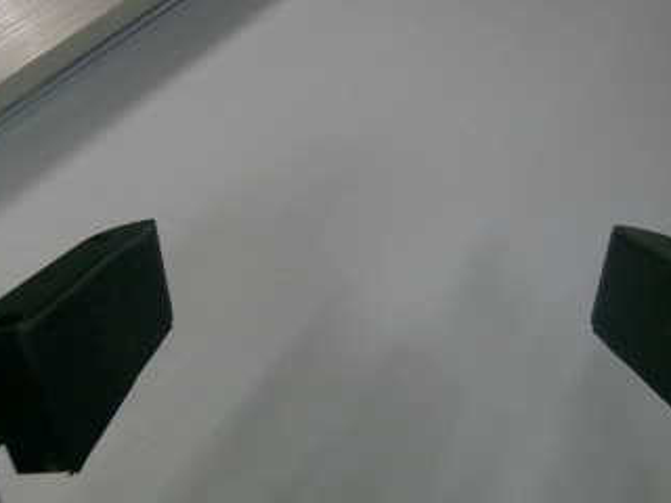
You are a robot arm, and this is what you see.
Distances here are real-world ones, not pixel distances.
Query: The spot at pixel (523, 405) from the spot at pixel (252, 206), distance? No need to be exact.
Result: 11 cm
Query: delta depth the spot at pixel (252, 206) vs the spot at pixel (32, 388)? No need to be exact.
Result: 10 cm
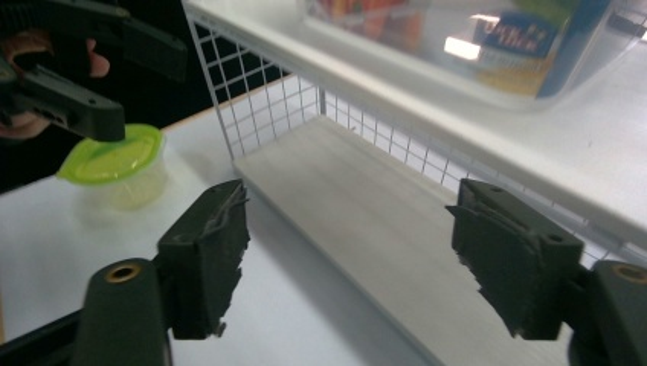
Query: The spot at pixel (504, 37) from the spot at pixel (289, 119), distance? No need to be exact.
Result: 39 cm
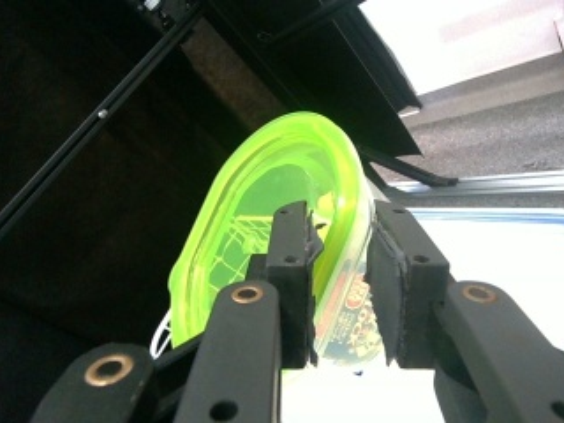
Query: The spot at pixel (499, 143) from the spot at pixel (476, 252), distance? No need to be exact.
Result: 151 cm
